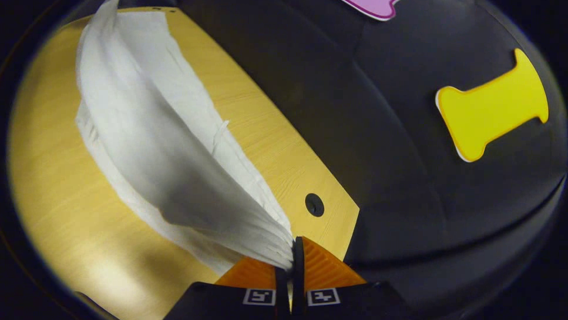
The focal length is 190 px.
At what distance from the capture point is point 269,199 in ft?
0.905

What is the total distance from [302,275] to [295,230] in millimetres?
217

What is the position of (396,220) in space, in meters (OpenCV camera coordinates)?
(0.302, 0.187, 0.418)

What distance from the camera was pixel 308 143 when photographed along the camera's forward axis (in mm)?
451

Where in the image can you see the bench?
[57,204]

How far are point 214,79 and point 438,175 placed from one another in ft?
1.721

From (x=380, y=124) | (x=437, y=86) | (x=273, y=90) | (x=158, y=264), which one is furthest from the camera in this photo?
(x=273, y=90)

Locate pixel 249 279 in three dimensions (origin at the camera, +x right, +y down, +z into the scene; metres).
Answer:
(-0.018, 0.070, 0.078)

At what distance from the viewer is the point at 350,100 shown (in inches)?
12.87

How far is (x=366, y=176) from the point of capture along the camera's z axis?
41.0 centimetres

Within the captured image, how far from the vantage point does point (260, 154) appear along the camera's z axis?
33.0cm

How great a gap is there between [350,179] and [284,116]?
0.790 ft

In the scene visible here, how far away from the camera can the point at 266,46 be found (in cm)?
34.1

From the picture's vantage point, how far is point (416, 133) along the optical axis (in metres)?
0.281

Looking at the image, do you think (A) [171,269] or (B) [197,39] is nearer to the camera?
(A) [171,269]

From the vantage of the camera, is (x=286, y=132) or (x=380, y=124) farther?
(x=286, y=132)

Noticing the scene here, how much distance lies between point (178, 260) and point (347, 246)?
1.105ft

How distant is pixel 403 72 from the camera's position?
0.235 meters
